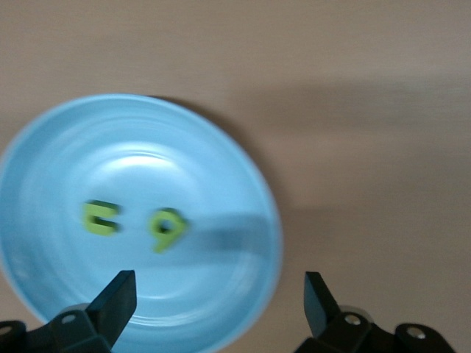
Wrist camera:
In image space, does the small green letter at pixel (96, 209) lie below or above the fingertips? Above.
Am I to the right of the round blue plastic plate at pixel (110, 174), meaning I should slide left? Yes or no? Yes.
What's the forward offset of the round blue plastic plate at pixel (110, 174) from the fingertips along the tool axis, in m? Approx. 0.045 metres.
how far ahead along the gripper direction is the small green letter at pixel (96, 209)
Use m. Approx. 0.044 metres.
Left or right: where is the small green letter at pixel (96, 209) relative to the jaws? Left.
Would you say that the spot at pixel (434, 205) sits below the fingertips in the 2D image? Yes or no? No.
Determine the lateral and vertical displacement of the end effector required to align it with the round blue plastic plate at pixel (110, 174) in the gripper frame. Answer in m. 0.081 metres to the left and 0.062 metres up.
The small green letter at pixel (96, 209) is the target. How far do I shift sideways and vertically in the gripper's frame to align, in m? 0.092 metres to the left and 0.037 metres up.
